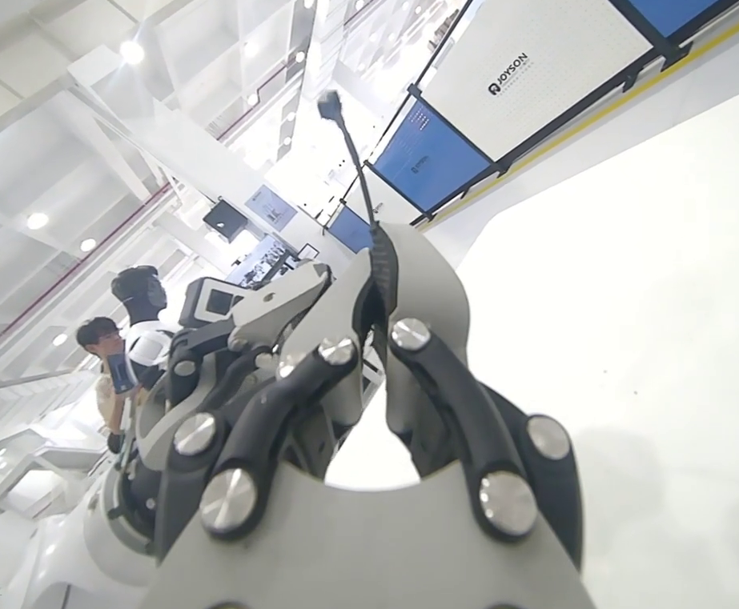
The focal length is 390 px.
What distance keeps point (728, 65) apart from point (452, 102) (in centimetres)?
165.6

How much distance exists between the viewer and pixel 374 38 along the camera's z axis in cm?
626.2

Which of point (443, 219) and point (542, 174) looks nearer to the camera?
point (542, 174)

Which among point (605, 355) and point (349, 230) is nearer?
point (605, 355)

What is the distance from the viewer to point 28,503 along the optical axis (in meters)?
6.086

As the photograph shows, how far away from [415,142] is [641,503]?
3.407 metres

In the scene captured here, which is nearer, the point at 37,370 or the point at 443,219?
the point at 443,219

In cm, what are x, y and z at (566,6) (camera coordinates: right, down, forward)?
(109.8, -164.7, 172.2)

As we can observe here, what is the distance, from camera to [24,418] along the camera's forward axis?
6.939 metres

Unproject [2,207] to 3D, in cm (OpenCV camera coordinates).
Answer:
(-518.0, -141.9, 512.7)

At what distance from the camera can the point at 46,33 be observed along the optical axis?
3986mm

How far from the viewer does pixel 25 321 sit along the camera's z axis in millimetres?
6538

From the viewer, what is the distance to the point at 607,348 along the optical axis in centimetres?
26.5

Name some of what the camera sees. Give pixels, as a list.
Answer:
- strap (354, 156)

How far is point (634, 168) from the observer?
0.357 m

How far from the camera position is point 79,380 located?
7.202m

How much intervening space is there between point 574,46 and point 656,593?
2.600m

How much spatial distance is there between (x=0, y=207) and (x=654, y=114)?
7489 millimetres
